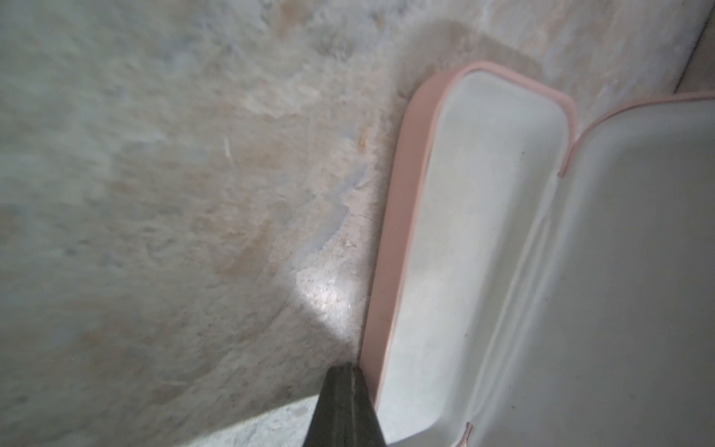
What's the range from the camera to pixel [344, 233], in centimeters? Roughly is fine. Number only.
7
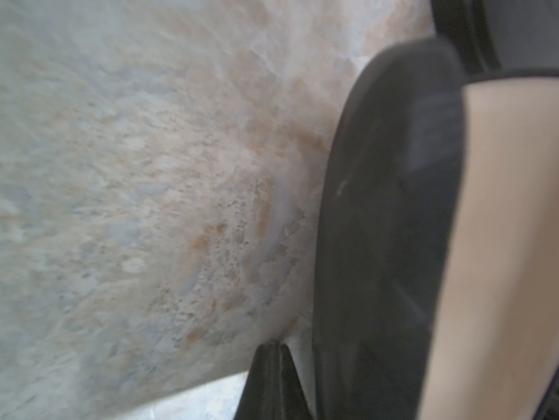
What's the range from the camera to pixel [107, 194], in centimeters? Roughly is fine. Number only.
6
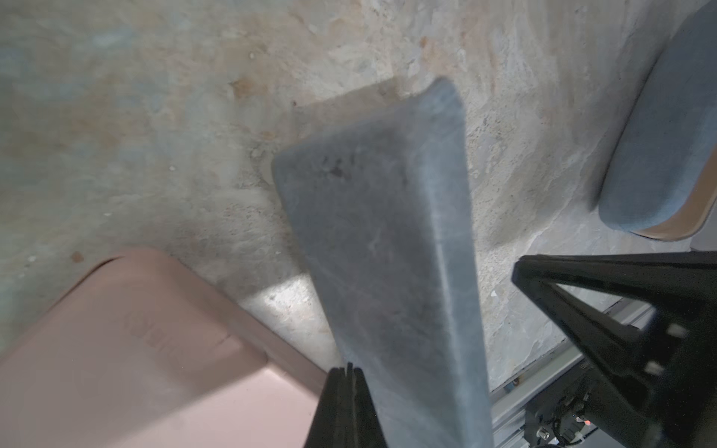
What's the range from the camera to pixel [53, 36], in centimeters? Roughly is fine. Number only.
8
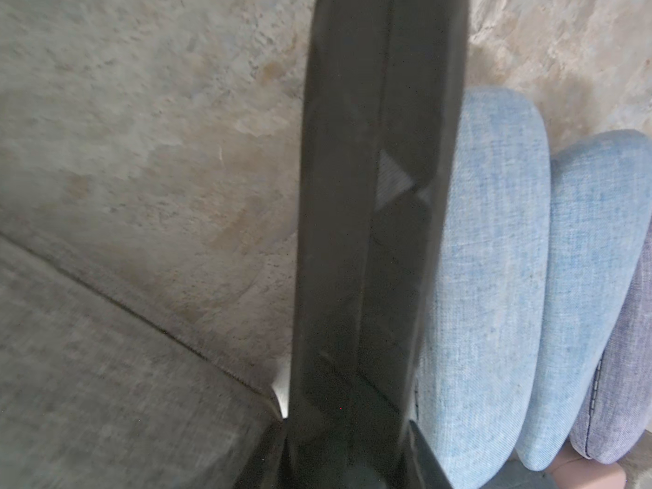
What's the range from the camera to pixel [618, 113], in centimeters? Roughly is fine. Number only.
15
